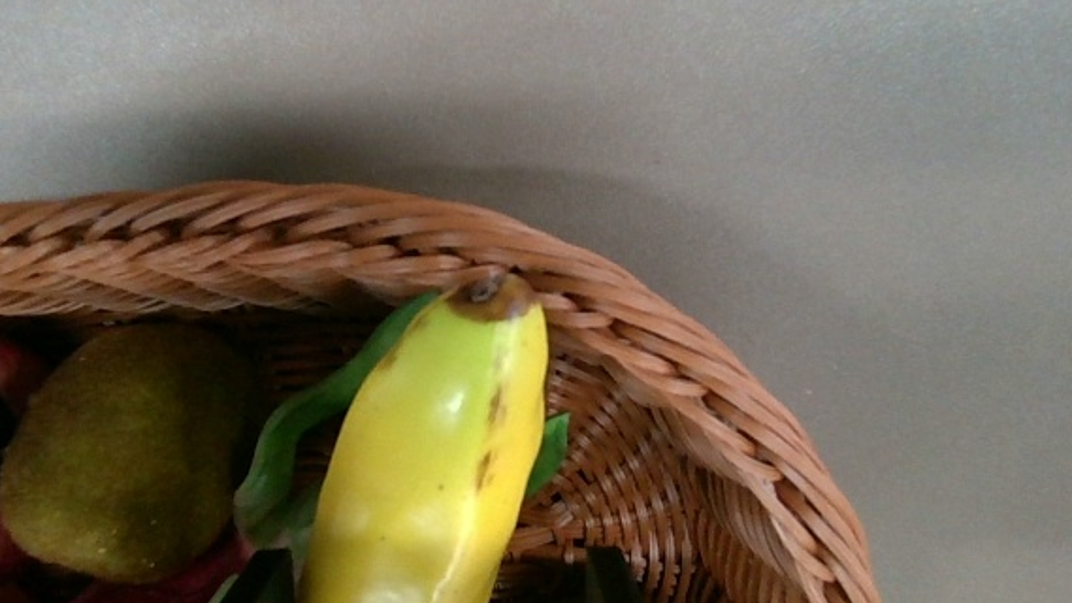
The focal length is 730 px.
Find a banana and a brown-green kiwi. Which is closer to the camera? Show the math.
Banana: at (417, 517), depth ≈ 12.6 cm
Brown-green kiwi: at (127, 451), depth ≈ 16.9 cm
Comparison: 12.6 < 16.9
Closer to the camera: banana
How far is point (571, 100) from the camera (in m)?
0.193
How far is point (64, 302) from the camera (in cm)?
19.9
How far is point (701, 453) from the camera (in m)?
0.172
